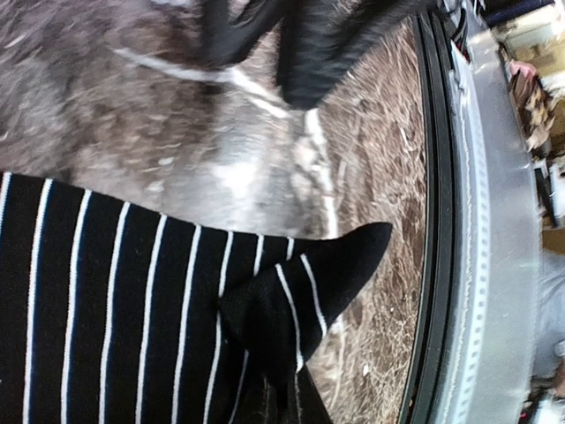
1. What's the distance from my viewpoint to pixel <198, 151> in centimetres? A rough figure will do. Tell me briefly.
Depth: 10 cm.
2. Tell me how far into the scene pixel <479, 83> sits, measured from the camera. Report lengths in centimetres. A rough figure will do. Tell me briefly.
Somewhere near 30 cm.
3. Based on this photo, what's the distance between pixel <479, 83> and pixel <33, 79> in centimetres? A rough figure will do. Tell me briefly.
Looks like 43 cm.
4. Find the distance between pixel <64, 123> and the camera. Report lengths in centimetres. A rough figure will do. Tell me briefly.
That's 7 cm.
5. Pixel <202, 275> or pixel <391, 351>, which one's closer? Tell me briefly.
Pixel <202, 275>, I think.
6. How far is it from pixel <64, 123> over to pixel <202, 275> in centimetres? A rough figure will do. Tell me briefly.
Somewhere around 6 cm.
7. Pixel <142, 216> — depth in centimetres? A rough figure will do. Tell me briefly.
Estimated at 8 cm.
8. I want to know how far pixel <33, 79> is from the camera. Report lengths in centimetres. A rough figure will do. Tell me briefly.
Depth: 7 cm.
